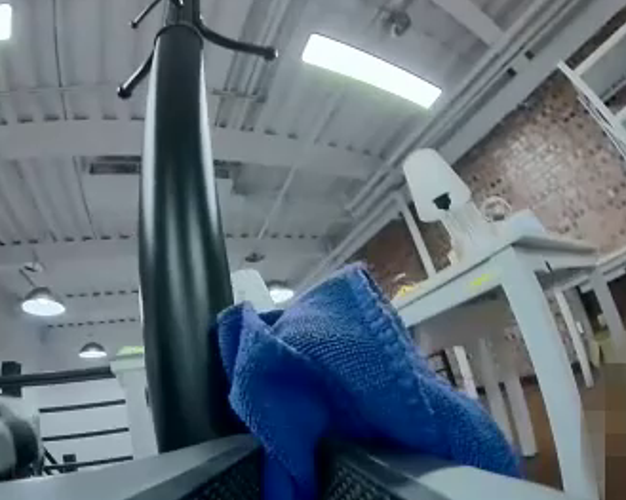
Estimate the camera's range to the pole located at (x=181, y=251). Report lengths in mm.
~135 millimetres.
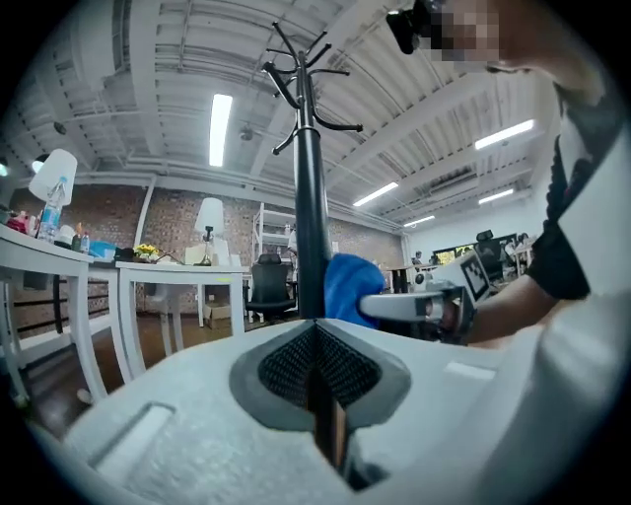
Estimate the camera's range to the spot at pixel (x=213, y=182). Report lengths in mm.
~2643 millimetres.
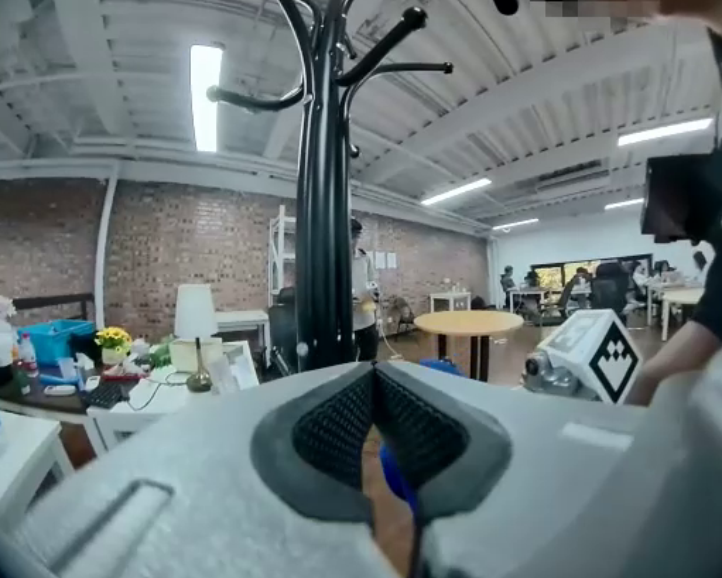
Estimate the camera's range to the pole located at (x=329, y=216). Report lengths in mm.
~183 millimetres.
